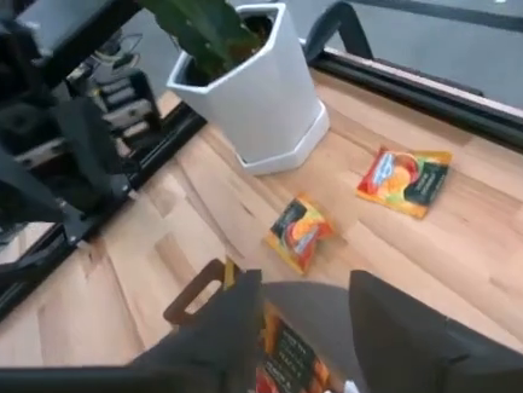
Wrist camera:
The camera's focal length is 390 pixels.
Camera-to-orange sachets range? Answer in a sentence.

Looking through the camera, the orange sachets are about 390 millimetres away.

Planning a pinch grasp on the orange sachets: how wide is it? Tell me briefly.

The estimated width of the orange sachets is 61 millimetres.

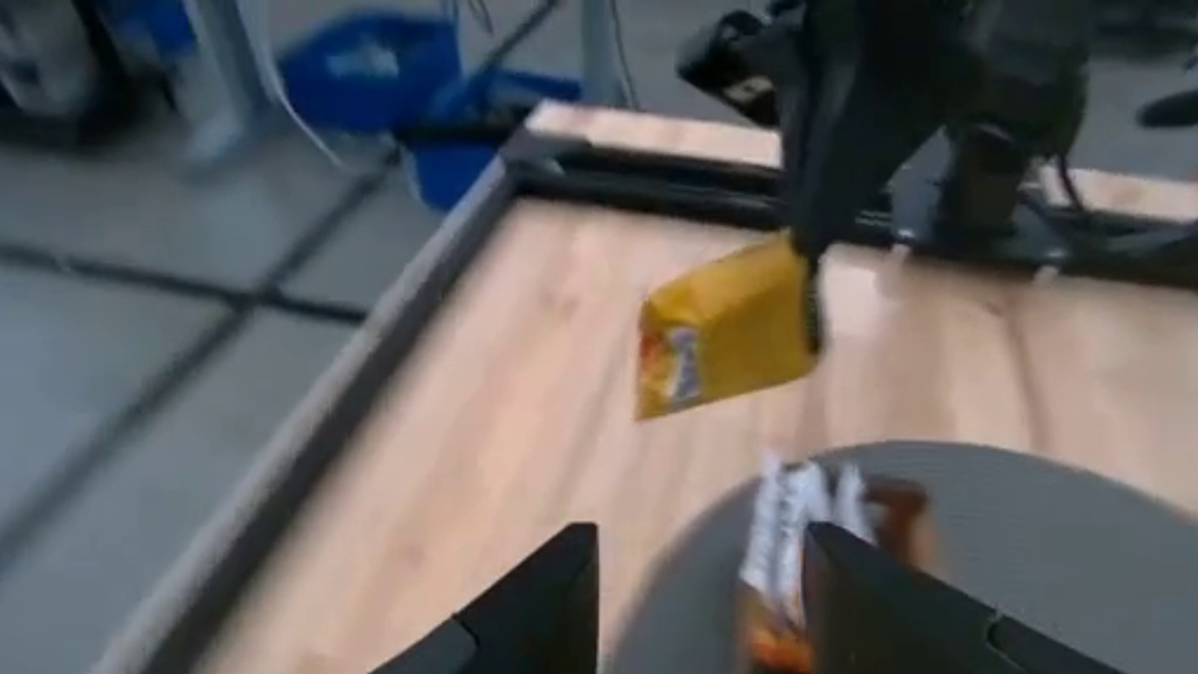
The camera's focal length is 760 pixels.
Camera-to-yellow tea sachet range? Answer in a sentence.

Looking through the camera, the yellow tea sachet is about 251 millimetres away.

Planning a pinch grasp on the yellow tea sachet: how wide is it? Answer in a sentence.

The estimated width of the yellow tea sachet is 60 millimetres.

